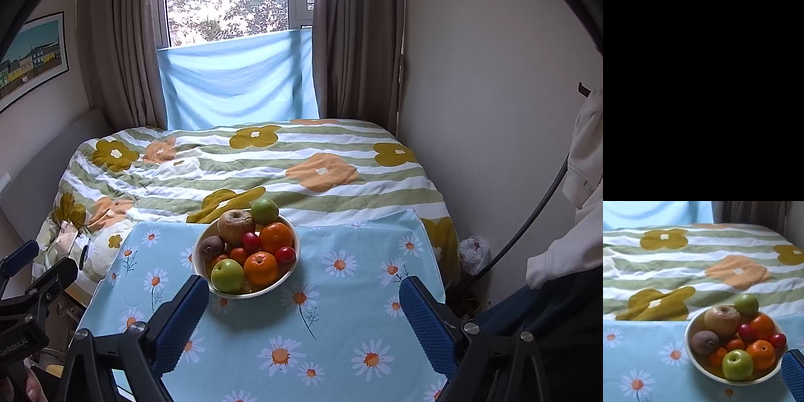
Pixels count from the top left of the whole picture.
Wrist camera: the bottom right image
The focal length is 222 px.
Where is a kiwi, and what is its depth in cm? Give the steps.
Location: (704, 342)
Edge pixels: (692, 350), (716, 334)
Size in the image = sqrt((716 - 692)^2 + (350 - 334)^2) = 29 px
Physical size: about 5.1 cm
Depth = focal length * physical size / size in the image = 222 * 5.1 / 29 = 39.0 cm
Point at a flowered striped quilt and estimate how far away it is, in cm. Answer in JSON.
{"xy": [618, 267], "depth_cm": 100.4}
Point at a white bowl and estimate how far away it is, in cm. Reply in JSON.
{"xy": [700, 364], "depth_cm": 39.0}
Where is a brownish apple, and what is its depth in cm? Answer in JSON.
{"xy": [722, 320], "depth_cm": 40.3}
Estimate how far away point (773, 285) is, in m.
0.899
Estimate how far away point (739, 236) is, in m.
1.280
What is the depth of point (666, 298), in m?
0.797
